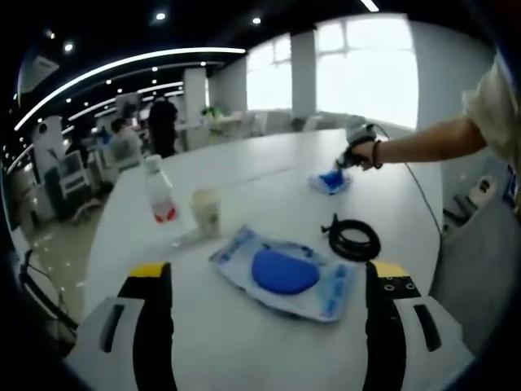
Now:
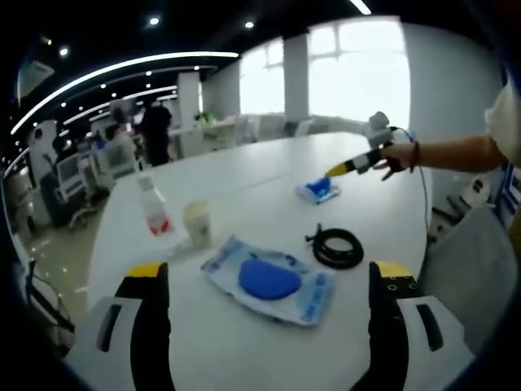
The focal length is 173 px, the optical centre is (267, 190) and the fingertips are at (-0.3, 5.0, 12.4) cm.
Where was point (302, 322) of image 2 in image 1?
[322, 318]
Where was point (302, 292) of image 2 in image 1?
[321, 285]
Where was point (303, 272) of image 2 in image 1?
[320, 264]
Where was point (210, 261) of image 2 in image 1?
[220, 252]
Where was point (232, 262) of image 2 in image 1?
[243, 253]
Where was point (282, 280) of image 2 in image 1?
[299, 273]
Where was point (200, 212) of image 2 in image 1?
[210, 200]
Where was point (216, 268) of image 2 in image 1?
[226, 260]
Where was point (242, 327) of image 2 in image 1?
[252, 324]
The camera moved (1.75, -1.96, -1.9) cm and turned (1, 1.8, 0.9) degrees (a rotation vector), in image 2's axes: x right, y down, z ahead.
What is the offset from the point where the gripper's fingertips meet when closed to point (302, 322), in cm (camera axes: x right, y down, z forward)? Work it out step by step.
In image 1: (322, 318)
Lens distortion: too large to triangulate
Depth ≈ 17.7 cm
Right of the camera ≈ 4.6 cm
Down from the camera ≈ 17.3 cm
Offset = (right, down, depth) − fingertips = (4.6, 17.3, 17.7) − (-0.3, 5.0, 12.4) = (4.9, 12.3, 5.3) cm
Between the fingers? no
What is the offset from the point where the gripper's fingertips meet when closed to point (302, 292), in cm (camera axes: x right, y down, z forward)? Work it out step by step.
In image 1: (321, 285)
Lens distortion: too large to triangulate
Depth ≈ 22.9 cm
Right of the camera ≈ 5.3 cm
Down from the camera ≈ 15.5 cm
Offset = (right, down, depth) − fingertips = (5.3, 15.5, 22.9) − (-0.3, 5.0, 12.4) = (5.6, 10.5, 10.5) cm
Between the fingers? no
